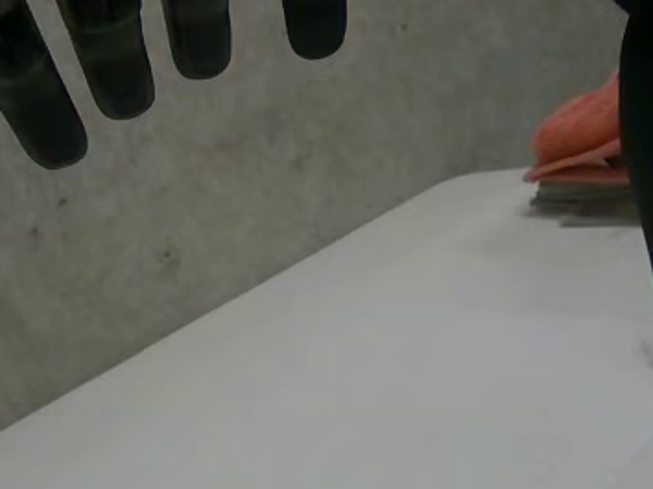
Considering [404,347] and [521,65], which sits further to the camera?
[521,65]

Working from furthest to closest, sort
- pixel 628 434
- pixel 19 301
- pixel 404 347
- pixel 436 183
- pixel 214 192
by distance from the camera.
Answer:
pixel 436 183, pixel 214 192, pixel 19 301, pixel 404 347, pixel 628 434

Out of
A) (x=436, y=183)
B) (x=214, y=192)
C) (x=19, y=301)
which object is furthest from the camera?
(x=436, y=183)

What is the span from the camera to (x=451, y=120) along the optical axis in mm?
1037

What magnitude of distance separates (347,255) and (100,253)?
26.5 centimetres

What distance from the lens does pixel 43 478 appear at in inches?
20.34

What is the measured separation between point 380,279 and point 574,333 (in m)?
0.261

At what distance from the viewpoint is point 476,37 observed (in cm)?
106.8

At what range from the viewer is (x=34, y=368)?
0.687 meters

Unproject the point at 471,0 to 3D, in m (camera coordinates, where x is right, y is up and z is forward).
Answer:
(0.205, 0.341, 1.062)

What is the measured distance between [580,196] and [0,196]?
539mm

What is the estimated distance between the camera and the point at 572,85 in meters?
1.211

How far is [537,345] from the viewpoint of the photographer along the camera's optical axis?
0.452m

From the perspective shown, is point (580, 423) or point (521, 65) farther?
point (521, 65)

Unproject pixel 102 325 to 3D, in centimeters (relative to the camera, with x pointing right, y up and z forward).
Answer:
(-22.6, -8.3, 72.8)

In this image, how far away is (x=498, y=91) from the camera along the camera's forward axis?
1.098 meters

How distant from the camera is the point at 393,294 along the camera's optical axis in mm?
635

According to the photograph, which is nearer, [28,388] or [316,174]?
[28,388]

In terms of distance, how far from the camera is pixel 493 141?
1093mm

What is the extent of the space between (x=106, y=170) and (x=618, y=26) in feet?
3.159

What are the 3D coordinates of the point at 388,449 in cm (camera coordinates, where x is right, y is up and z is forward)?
(3.5, -11.4, 39.4)

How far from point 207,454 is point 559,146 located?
1.409 ft

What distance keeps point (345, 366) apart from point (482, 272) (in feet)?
0.526
